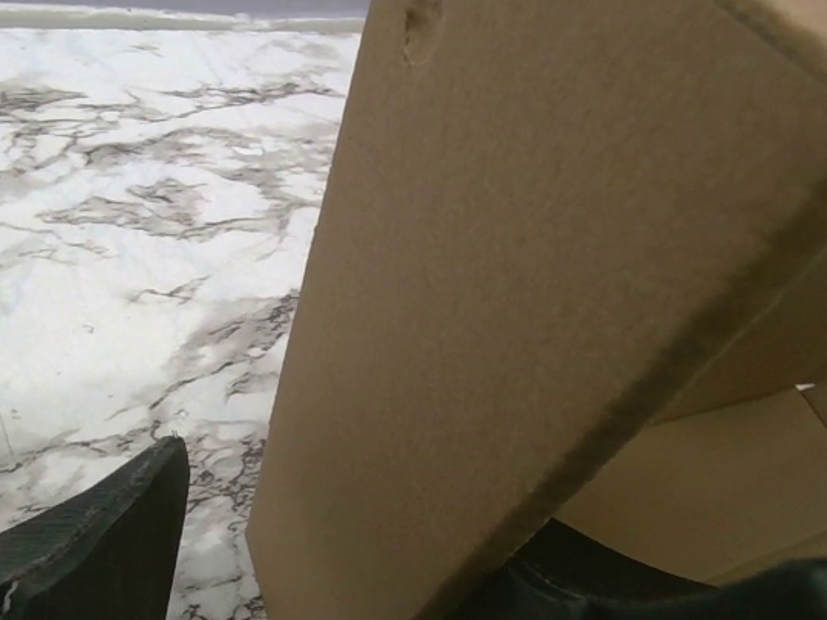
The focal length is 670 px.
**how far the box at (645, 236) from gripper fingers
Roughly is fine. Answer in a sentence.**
The box is 103 mm away.

